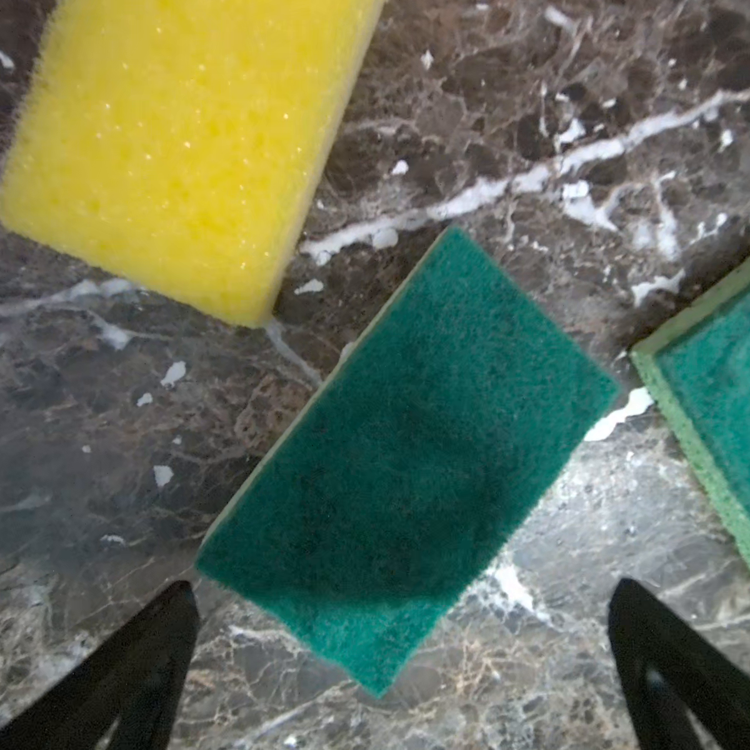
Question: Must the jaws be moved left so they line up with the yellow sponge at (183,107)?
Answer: yes

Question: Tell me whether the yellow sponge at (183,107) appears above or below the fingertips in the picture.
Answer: above

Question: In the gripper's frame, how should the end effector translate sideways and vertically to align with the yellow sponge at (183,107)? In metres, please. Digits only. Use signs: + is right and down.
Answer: [-0.053, -0.094]

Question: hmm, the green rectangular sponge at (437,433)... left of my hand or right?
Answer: right

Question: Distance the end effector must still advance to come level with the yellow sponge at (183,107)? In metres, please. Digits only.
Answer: 0.061

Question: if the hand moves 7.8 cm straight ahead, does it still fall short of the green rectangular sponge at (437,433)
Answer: no

